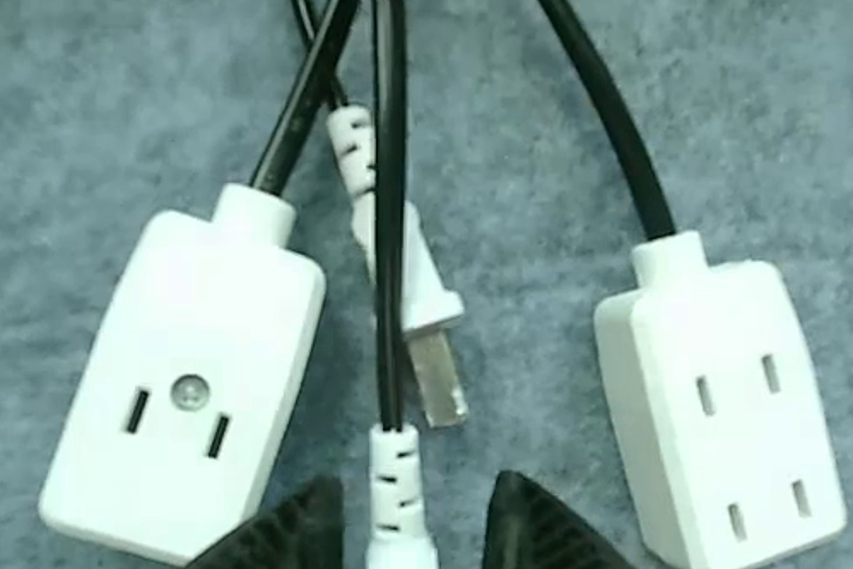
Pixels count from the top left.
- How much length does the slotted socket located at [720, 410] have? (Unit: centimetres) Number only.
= 5.8
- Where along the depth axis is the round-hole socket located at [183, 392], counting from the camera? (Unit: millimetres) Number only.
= 118
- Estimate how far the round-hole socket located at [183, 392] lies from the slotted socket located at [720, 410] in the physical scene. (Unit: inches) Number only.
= 3.5
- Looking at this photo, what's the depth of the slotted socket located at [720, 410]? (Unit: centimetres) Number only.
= 13.0
